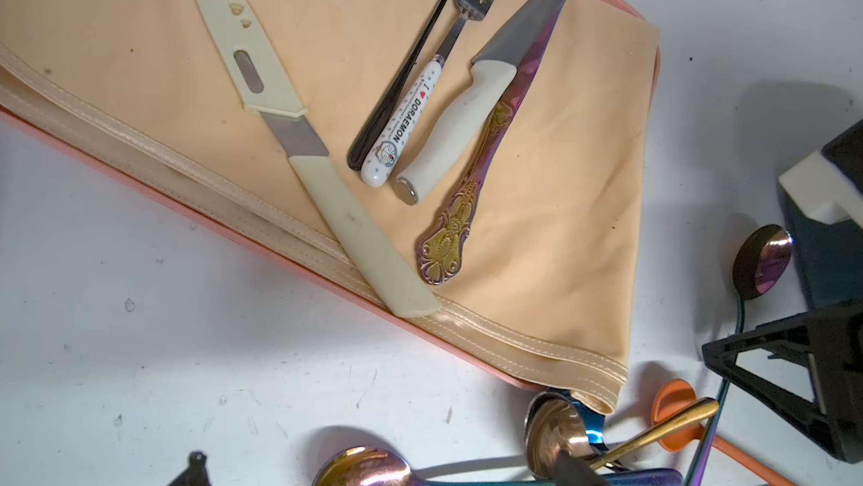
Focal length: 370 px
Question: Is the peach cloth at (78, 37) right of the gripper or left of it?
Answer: left

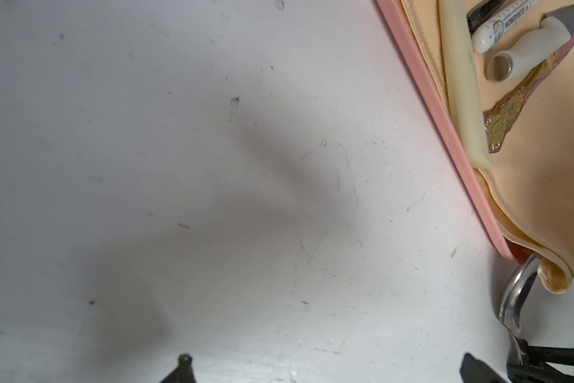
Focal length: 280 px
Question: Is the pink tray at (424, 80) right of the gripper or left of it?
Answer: right

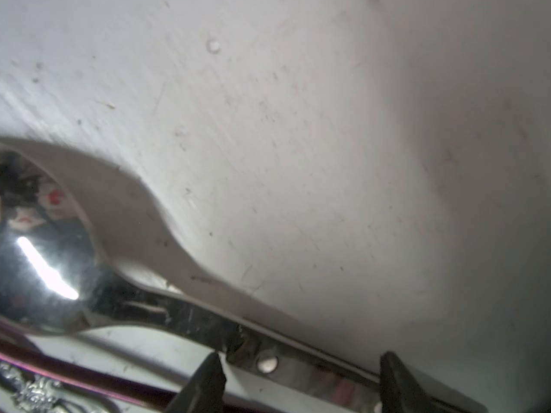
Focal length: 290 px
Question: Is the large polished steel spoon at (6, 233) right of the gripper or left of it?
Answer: left

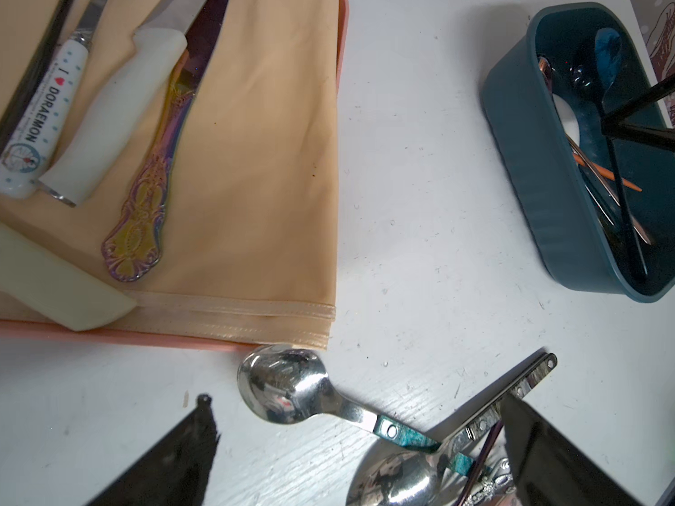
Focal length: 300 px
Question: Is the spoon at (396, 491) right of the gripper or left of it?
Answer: right

